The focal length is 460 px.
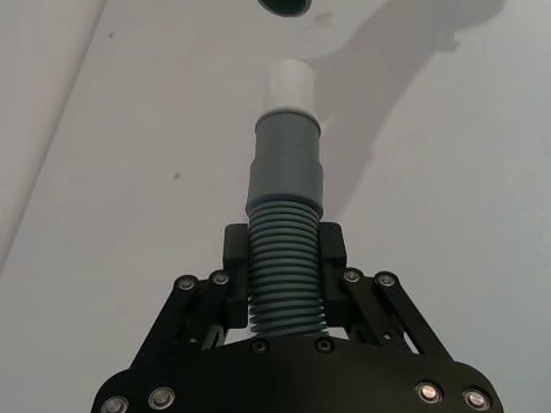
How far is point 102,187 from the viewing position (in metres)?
0.357

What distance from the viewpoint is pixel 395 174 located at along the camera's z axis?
0.897ft

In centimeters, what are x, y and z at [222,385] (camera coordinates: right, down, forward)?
(-1.2, 3.9, 10.2)

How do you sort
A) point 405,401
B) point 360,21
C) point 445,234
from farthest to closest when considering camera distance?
point 360,21 > point 445,234 > point 405,401

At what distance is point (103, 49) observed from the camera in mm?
488

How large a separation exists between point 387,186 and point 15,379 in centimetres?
26.1

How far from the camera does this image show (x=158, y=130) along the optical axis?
1.246 feet

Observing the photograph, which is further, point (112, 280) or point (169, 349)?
point (112, 280)

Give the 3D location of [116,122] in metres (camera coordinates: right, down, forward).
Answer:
(-0.142, -0.075, 0.405)

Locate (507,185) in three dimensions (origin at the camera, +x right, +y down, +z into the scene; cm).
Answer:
(12.3, -1.1, 24.6)

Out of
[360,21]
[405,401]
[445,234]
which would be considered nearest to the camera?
[405,401]

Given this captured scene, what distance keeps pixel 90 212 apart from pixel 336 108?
0.198 m

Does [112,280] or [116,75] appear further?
[116,75]

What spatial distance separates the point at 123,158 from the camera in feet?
1.217

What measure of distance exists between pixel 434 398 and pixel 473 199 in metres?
0.170

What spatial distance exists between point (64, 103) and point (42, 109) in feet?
0.096

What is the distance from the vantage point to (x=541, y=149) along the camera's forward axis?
24.9 cm

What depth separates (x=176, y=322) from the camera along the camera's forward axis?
0.422 feet

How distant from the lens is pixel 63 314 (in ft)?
0.987

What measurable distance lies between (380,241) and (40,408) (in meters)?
0.224

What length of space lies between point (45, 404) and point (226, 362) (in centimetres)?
22.5

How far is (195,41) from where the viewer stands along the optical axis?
1.436 feet

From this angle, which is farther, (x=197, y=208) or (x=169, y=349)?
(x=197, y=208)
